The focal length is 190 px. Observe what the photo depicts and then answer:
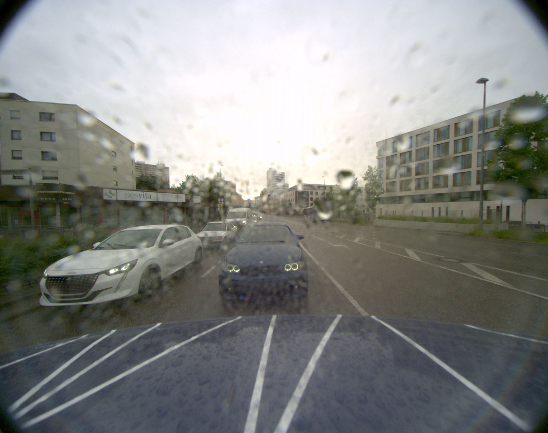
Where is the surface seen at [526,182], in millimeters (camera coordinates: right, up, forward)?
(13636, 1973, 10432)

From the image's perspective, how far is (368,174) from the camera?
23785 mm

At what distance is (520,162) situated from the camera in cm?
1038

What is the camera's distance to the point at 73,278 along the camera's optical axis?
3.26 metres

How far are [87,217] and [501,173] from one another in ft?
94.8

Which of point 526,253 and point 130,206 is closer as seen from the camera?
point 526,253

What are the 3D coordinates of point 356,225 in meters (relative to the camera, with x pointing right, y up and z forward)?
(10.53, -0.89, 24.92)

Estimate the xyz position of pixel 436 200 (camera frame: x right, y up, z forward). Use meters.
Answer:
(34.52, 3.92, 41.29)

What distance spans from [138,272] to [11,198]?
18.7 meters

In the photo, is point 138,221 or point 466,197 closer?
point 138,221

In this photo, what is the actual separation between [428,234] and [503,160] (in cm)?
579

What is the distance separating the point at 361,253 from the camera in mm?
8154

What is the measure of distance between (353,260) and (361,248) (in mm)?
2607

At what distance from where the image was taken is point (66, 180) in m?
27.8

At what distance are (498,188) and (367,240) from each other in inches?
336

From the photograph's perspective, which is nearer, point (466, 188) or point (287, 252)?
point (287, 252)

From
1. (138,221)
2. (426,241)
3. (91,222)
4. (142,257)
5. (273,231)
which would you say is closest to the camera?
(142,257)

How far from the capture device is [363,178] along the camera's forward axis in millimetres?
24156

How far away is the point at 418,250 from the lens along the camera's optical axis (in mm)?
8609

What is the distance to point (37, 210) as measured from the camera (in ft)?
55.8

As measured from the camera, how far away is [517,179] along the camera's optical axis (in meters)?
10.5

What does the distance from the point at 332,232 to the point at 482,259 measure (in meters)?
10.8

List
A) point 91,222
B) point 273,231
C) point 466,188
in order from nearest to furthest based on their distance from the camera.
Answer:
1. point 273,231
2. point 91,222
3. point 466,188
